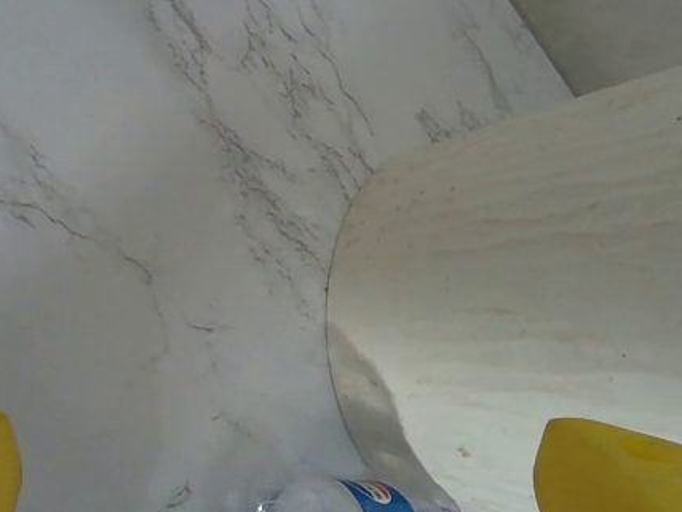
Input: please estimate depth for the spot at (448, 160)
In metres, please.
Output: 0.325
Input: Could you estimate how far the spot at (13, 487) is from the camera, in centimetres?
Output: 9.1
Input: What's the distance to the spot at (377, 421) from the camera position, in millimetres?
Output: 315
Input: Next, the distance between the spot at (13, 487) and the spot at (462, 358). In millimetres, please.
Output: 206
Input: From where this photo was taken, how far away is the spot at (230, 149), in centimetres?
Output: 29.1
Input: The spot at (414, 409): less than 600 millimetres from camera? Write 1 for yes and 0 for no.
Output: 1
